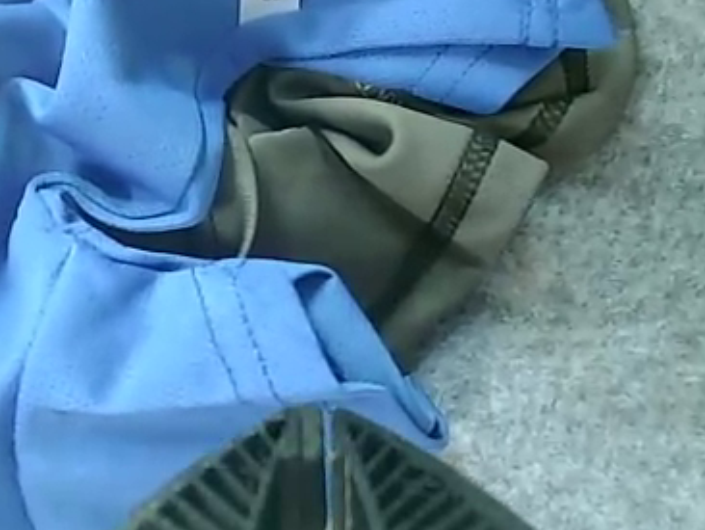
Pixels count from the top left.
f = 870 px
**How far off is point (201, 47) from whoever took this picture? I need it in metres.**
It's roughly 0.184 metres from the lens.

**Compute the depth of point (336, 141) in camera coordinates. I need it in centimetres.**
About 19.5 centimetres from the camera.

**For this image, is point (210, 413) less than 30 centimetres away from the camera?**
yes

